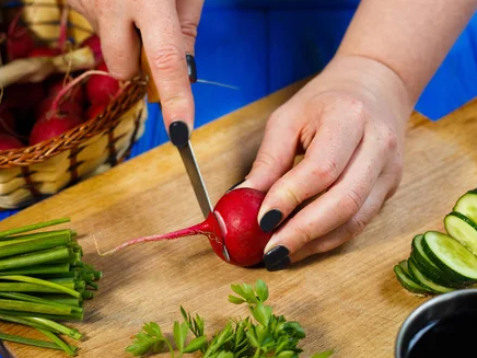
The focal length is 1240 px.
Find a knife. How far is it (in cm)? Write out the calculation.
Pixel: (188, 151)
Edges: (142, 48), (228, 261)
Apparent size = √((228 − 142)² + (261 − 48)²) = 230 px
Actual size ≈ 14.5 cm
Distance = focal length × actual size / apparent size = 1240 × 14.5 / 230 = 78.2 cm
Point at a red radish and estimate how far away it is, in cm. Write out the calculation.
Pixel: (233, 226)
Edges: (102, 254), (270, 232)
Apparent size = √((270 − 102)² + (254 − 232)²) = 169 px
Actual size ≈ 10.9 cm
Distance = focal length × actual size / apparent size = 1240 × 10.9 / 169 = 80.0 cm
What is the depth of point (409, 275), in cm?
78.8
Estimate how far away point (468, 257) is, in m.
0.78
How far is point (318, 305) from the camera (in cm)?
78.5
